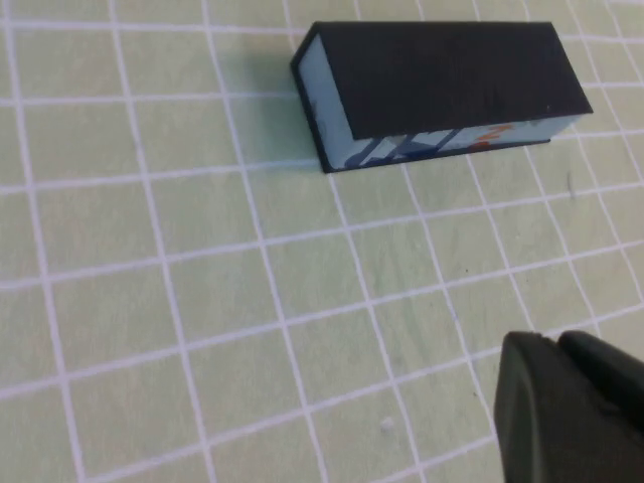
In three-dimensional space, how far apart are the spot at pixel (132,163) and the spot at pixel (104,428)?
12.1 centimeters.

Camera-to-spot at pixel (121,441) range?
24.3 centimeters.

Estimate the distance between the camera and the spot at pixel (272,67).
33.8 centimeters.

